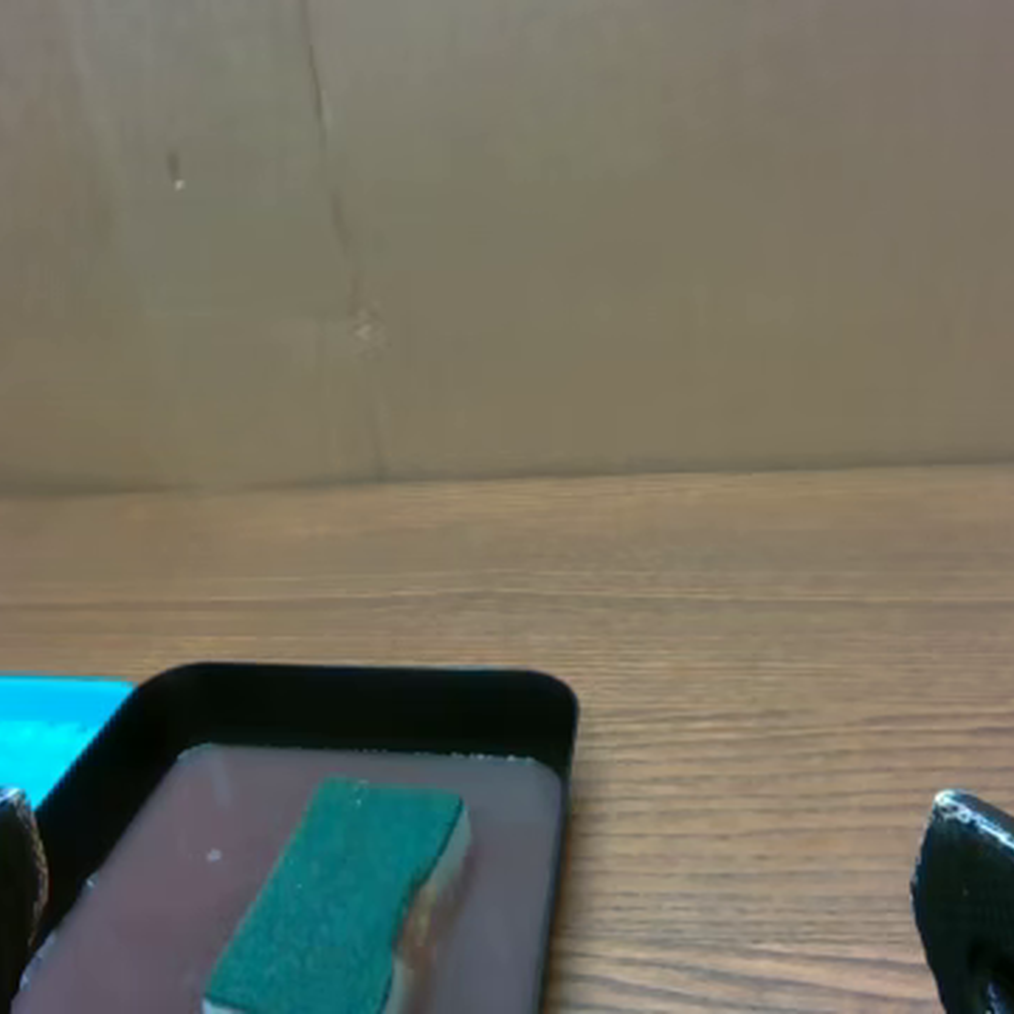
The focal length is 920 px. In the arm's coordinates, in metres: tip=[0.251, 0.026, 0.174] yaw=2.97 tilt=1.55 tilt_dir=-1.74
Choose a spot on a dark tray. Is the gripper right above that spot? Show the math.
Dark tray: pixel (483, 916)
Where the gripper would land: below the image
Offset right in the image ~ -0.017 m
Offset up in the image ~ 0.143 m
Image right, in the arm's axes = (cos(yaw), sin(yaw)) = (cos(2.97), sin(2.97)) = (-0.985, 0.171)
Image up, in the arm's axes = (-sin(yaw), cos(yaw)) = (-0.171, -0.985)
Move = offset right * image right + offset up * image up = -0.017 * (-0.985, 0.171) + 0.143 * (-0.171, -0.985) = (-0.008, -0.144) m
Goal = tip + move = (0.251, 0.026) + (-0.008, -0.144) = (0.243, -0.118) m
Distance to move = sqrt((-0.008)**2 + (-0.144)**2) = 0.144 m
Lined up (within 0.02 m)? 0.144 >= 0.02, so no
